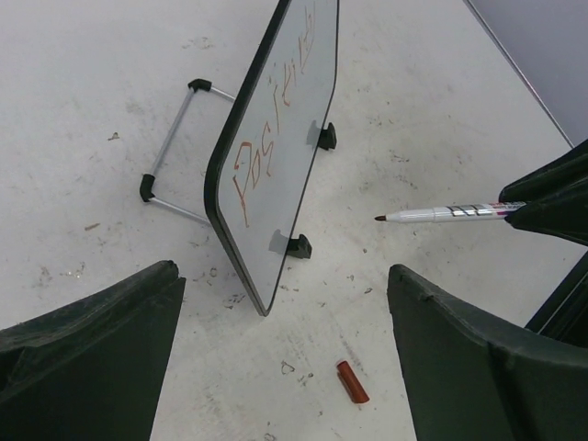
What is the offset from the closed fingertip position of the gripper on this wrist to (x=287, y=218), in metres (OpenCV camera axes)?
(-0.002, -0.021, 0.206)

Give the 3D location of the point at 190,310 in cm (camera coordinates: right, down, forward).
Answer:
(-9.1, 8.0, 35.0)

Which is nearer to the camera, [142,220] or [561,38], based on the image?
[142,220]

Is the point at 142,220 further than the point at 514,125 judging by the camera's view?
No

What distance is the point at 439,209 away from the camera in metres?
0.245

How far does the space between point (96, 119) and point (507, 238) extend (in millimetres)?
517

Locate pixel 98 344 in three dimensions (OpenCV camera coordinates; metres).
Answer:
(-0.044, 0.028, 0.088)

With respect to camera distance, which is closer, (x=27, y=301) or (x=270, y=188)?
(x=270, y=188)

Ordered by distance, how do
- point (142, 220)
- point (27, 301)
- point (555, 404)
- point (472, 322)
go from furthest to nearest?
point (142, 220)
point (27, 301)
point (472, 322)
point (555, 404)

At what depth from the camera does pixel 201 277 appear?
36.4cm

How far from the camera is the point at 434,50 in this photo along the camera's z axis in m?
0.617

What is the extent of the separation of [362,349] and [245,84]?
0.298 meters

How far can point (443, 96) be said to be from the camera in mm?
587

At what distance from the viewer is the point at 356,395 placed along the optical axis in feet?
1.222

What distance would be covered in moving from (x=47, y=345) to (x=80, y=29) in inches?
17.03

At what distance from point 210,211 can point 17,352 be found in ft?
0.395

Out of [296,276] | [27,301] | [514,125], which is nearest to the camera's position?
[27,301]

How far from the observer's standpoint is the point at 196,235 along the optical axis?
1.230 ft

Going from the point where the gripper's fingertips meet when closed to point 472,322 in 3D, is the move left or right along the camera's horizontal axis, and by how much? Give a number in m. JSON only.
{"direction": "right", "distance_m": 0.044}

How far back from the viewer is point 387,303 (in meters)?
0.429

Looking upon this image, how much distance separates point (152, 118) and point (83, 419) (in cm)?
36.1

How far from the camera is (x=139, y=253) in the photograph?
350 mm

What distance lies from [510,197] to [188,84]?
333mm

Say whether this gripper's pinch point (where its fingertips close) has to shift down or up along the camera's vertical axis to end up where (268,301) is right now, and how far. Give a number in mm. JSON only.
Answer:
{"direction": "down", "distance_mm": 52}

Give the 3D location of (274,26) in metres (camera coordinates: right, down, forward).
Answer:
(-0.011, -0.106, 0.217)

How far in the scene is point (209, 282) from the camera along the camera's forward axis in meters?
0.365

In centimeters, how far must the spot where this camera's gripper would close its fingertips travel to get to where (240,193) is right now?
7.4
